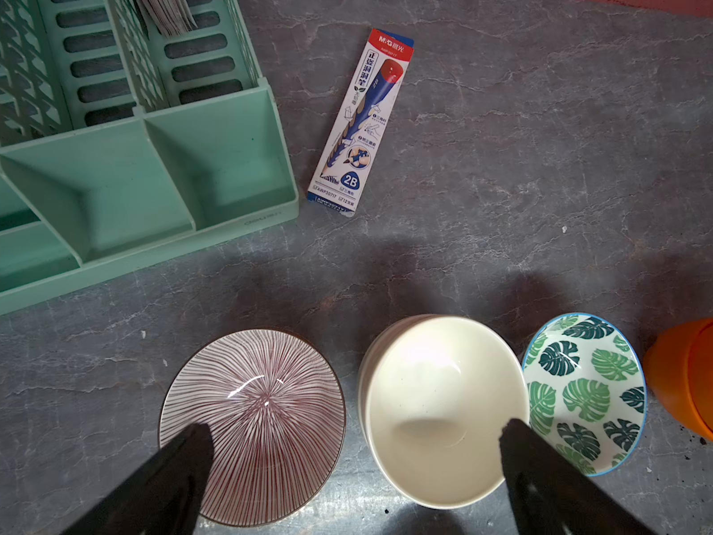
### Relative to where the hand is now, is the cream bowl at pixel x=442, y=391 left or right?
Right, I think.

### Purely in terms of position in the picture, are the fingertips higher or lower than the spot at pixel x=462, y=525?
In the picture, the fingertips appear higher than the spot at pixel x=462, y=525.

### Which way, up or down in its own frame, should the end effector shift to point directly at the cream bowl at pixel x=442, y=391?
It's down.

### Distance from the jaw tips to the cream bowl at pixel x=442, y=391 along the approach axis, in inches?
4.5 in or so.

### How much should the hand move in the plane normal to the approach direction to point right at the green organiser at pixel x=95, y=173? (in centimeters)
Shift 18.8 cm left and 4.5 cm up.

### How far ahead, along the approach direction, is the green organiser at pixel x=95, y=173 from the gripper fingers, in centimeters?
About 16.0 cm, forward only.

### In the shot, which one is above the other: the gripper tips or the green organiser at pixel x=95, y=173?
In the shot, the green organiser at pixel x=95, y=173 is above the gripper tips.

